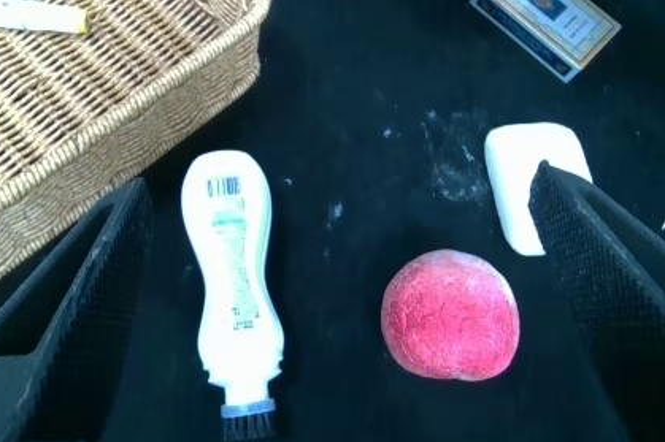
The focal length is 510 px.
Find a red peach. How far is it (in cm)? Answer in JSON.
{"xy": [449, 314], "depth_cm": 23.8}
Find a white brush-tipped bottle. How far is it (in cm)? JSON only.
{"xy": [234, 279], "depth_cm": 25.7}
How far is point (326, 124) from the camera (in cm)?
33.8
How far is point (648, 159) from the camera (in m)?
0.367
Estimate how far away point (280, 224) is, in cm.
30.9
